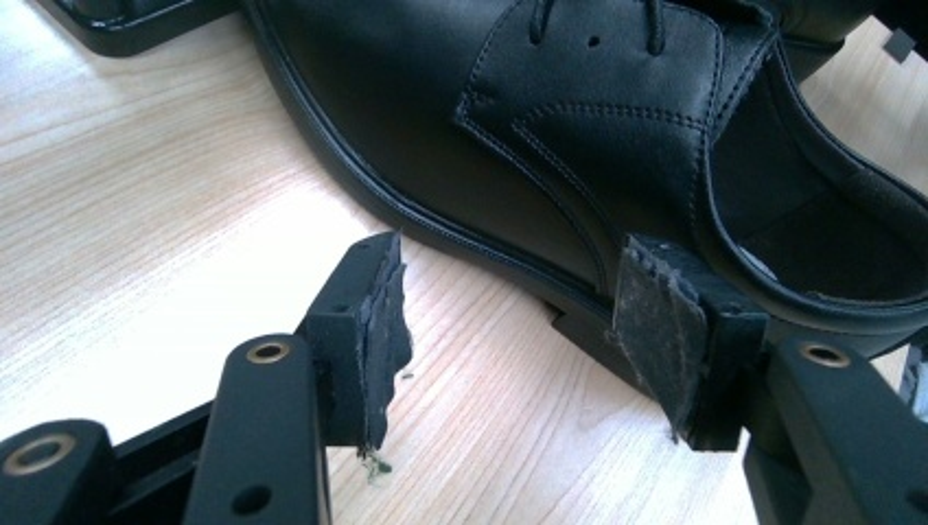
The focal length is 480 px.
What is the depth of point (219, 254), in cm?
16.4
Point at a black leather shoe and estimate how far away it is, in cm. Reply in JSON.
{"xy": [539, 125], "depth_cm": 14.0}
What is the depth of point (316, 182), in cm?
18.7
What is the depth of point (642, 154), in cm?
12.9
